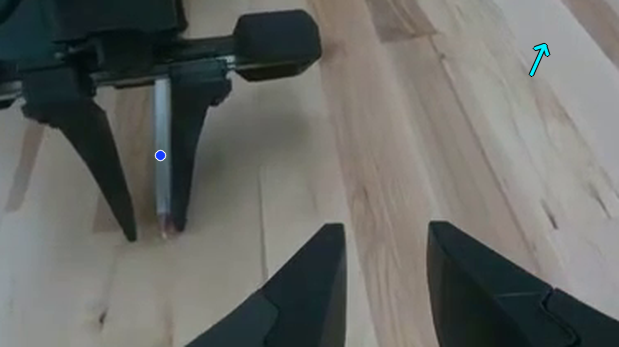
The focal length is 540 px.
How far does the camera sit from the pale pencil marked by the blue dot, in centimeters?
27.7
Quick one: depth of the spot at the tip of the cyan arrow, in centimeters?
33.5
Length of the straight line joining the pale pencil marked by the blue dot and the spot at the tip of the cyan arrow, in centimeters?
24.6
